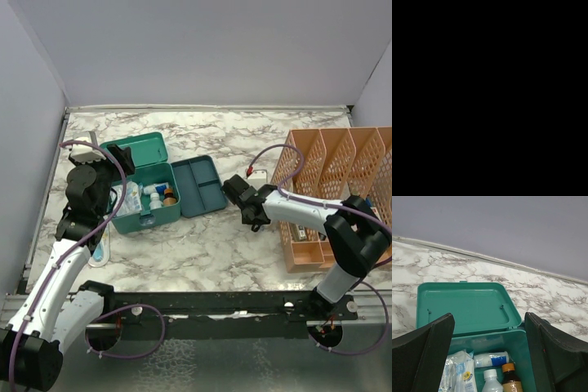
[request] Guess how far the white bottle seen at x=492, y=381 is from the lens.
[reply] Approximately 0.34 meters.
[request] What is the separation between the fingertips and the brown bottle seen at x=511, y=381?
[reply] Approximately 0.26 meters.
